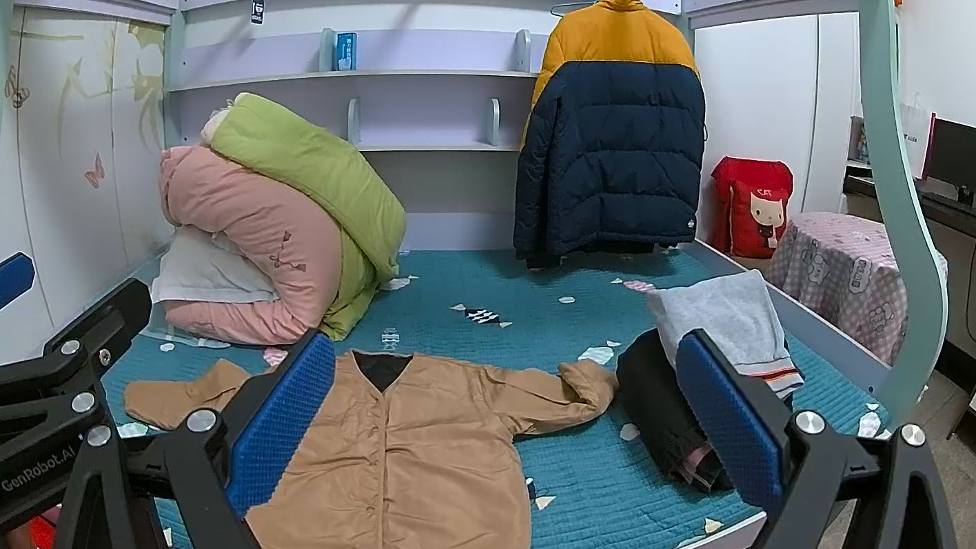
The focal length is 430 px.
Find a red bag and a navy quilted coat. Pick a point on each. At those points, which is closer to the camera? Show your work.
Red bag: pixel (757, 211), depth ≈ 148.5 cm
Navy quilted coat: pixel (611, 152), depth ≈ 116.2 cm
Depths: 116.2 < 148.5
Answer: navy quilted coat
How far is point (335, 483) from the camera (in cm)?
48.8
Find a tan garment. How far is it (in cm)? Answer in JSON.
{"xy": [400, 488], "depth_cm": 50.3}
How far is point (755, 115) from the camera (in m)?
1.593
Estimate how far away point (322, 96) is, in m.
1.221
